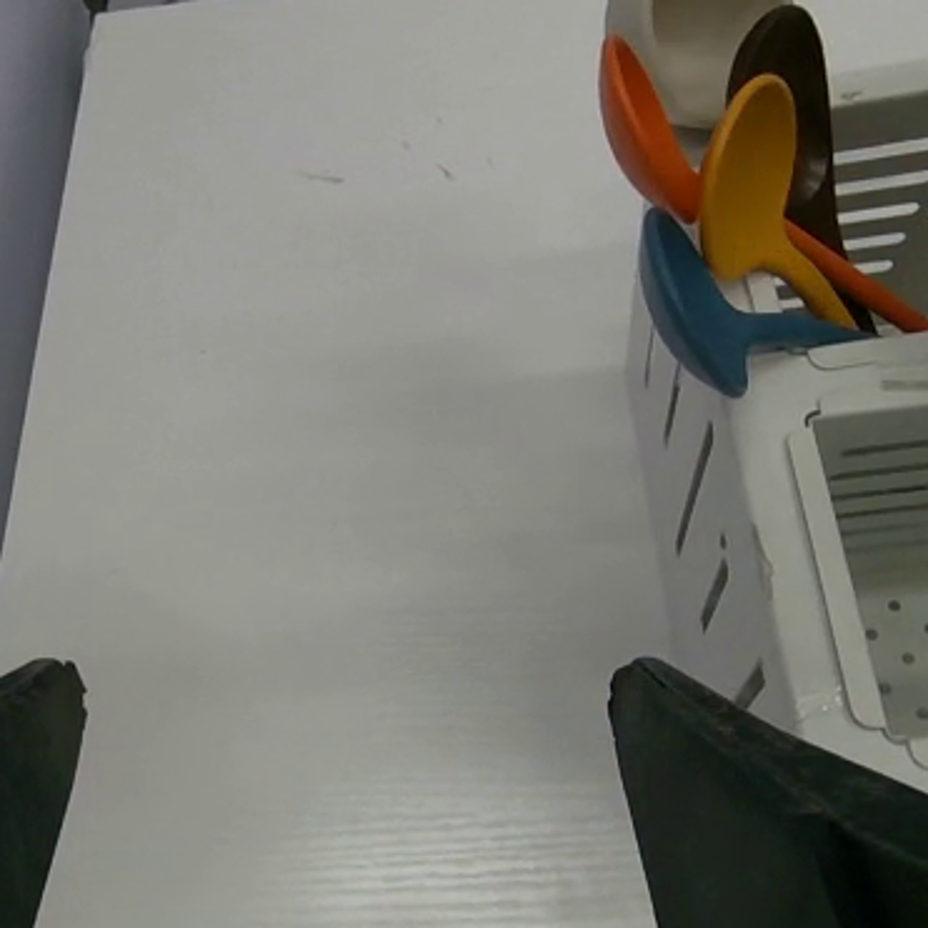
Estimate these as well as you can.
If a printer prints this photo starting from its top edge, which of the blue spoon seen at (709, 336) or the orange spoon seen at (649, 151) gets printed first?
The orange spoon

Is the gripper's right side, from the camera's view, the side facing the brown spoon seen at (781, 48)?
Yes

